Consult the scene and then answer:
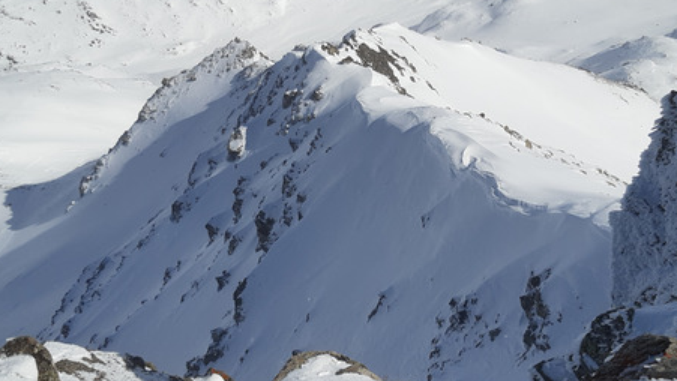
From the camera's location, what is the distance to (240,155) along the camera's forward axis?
54228 millimetres

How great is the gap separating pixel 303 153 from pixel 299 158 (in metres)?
0.35

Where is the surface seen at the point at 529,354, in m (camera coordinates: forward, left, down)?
(24.47, -5.55, 4.79)

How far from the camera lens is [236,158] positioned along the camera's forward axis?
5442 centimetres

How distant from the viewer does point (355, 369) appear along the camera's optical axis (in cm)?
1845

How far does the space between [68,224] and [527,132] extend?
38989 mm

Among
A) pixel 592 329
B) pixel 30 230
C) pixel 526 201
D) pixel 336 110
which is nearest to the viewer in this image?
pixel 592 329

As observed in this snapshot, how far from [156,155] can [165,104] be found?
254 inches

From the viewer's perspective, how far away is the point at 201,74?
7621cm

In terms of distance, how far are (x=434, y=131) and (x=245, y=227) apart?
13802 mm

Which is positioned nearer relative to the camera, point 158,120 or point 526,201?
point 526,201

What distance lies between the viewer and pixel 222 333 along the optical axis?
1535 inches

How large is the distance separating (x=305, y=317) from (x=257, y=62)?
137 feet

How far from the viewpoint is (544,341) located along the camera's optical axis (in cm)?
2411

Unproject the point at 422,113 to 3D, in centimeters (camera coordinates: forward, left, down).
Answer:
(3988, -394, -362)

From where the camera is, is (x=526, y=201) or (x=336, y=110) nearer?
(x=526, y=201)

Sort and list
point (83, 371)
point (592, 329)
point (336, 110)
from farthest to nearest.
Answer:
point (336, 110)
point (83, 371)
point (592, 329)

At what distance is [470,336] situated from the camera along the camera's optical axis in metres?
27.0

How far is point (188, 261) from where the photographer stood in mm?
49786

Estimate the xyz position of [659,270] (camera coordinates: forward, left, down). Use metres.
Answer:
(19.80, -7.60, 1.90)

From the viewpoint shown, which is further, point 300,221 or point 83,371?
point 300,221

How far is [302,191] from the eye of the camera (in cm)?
4267

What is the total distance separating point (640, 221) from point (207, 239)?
32.9m
